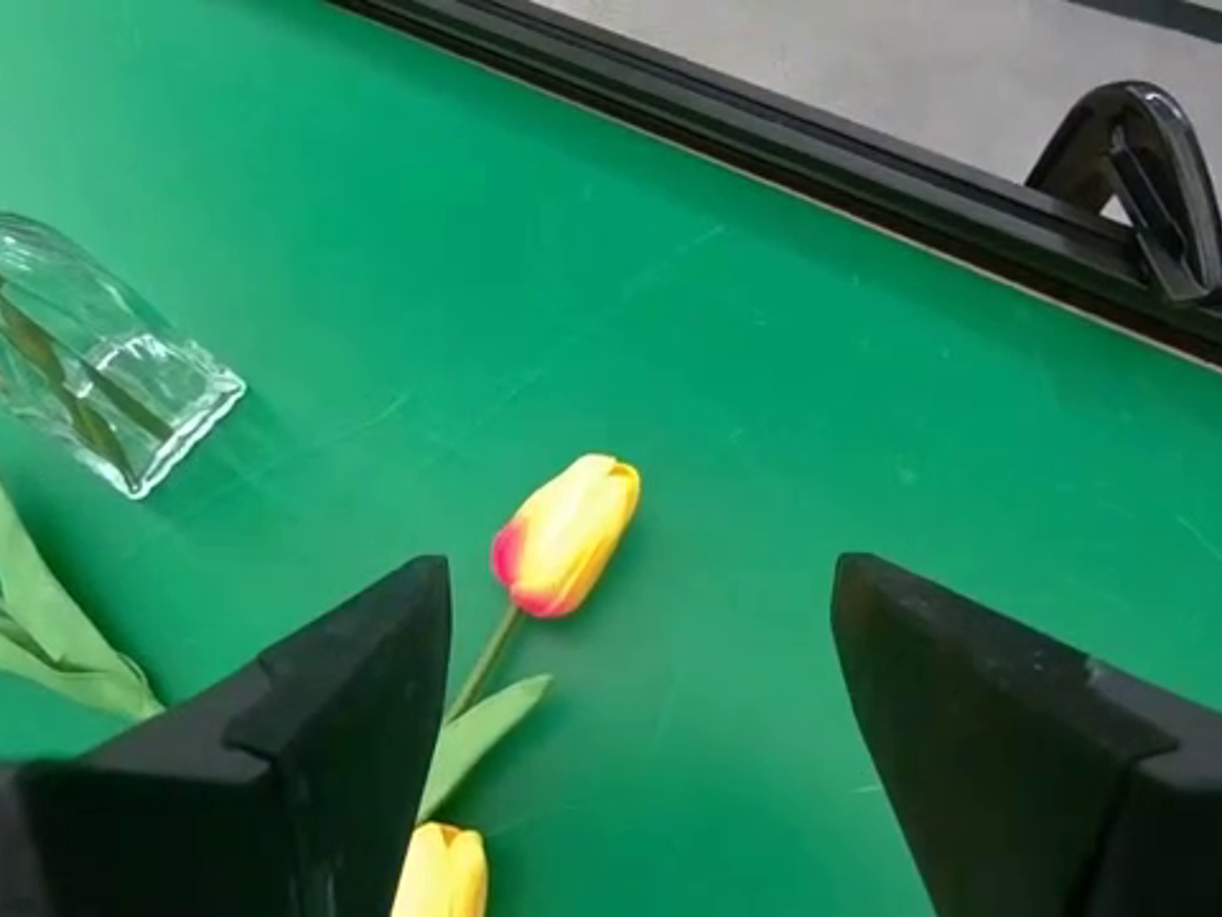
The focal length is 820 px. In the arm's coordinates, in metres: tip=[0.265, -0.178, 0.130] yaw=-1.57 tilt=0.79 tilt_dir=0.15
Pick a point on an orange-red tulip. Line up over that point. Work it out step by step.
Orange-red tulip: at (566, 533)
Where the gripper would land: (670, 711)
Offset right in the image ≈ -0.026 m
Offset up in the image ≈ 0.044 m
Image right, in the arm's axes = (cos(yaw), sin(yaw)) = (cos(-1.57), sin(-1.57)) = (0.001, -1.000)
Image up, in the arm's axes = (-sin(yaw), cos(yaw)) = (1.000, 0.001)
Move = offset right · image right + offset up · image up = -0.026 · (0.001, -1.000) + 0.044 · (1.000, 0.001) = (0.044, 0.026) m
Goal = tip + move = (0.265, -0.178) + (0.044, 0.026) = (0.309, -0.152) m
Length of the move = √(0.044² + 0.026²) = 0.051 m
Lined up before moving (within 0.02 m)? 0.051 ≥ 0.02, so no
